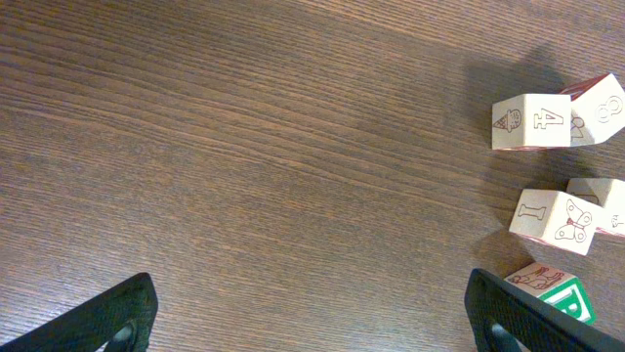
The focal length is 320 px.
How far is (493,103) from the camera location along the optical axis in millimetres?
211

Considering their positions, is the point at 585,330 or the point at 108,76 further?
the point at 108,76

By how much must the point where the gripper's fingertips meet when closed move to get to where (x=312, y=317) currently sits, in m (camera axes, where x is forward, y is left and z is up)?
(0.106, 0.000, -0.056)

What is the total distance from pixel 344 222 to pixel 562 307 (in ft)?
0.443

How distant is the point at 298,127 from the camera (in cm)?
20.0

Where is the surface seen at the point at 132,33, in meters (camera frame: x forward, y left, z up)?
(0.192, 0.111, 0.088)

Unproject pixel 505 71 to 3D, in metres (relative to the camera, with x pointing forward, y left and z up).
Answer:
(0.212, -0.129, 0.071)

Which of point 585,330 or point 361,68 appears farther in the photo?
point 361,68

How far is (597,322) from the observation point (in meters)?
0.218

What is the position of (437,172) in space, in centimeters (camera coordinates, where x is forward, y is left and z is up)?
(20.8, -8.2, 0.3)

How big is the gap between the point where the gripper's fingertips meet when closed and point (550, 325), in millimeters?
59

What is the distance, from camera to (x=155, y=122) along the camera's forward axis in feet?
0.634

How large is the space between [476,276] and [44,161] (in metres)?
0.233

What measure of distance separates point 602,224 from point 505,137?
0.243 feet

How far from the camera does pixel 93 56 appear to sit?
19.0 centimetres

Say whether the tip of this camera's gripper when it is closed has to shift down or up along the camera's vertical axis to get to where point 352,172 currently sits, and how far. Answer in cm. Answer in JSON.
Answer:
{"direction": "up", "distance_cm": 3.6}

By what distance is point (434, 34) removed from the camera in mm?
208

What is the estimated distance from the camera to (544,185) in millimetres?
214

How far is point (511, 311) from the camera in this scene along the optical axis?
2.92 inches

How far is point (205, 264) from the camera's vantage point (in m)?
0.196

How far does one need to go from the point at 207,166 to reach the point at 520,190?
207mm

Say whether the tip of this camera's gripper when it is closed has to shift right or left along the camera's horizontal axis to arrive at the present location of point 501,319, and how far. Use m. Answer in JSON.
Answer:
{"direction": "right", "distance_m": 0.047}

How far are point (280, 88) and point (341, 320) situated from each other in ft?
0.500

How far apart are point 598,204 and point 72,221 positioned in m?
0.318
